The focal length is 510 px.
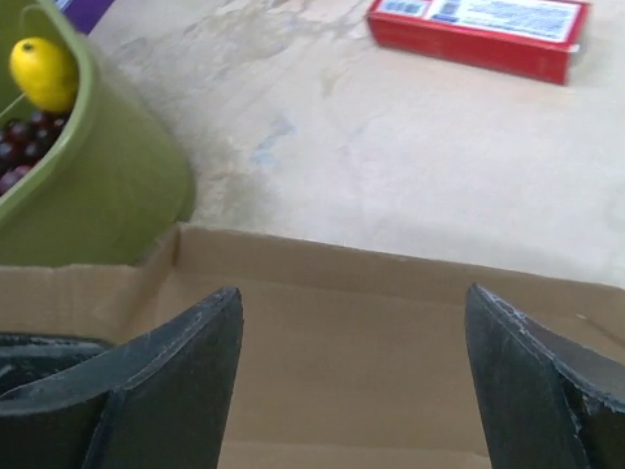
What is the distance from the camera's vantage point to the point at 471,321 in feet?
0.450

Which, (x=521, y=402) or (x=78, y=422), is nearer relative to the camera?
(x=78, y=422)

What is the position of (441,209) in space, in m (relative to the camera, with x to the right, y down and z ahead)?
(0.105, -0.020, 0.410)

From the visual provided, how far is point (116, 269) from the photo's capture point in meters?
0.190

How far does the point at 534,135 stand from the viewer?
0.401 m

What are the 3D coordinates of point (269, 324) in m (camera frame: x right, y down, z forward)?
(-0.019, 0.040, 0.228)

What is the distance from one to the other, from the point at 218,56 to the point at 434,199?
0.308 metres

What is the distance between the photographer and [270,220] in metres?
0.470

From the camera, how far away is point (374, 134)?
1.510ft

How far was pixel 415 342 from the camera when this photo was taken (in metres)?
0.248

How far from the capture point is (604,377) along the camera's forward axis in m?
0.077

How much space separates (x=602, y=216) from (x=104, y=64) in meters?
0.428

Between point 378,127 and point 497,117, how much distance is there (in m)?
0.104

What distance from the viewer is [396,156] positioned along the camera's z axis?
1.454ft

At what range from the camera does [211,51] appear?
0.582 m

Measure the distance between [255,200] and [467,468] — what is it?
0.289 m

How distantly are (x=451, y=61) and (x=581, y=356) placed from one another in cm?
41.7

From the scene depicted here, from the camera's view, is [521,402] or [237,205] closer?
[521,402]

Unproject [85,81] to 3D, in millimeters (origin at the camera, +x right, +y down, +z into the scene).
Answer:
(-156, -105, 364)

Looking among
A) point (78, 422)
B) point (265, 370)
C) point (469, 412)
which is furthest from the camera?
point (469, 412)

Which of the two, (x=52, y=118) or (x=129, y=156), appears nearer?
(x=129, y=156)

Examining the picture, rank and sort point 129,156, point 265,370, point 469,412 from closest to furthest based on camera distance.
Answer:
1. point 265,370
2. point 469,412
3. point 129,156

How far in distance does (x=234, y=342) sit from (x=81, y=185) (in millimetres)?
288
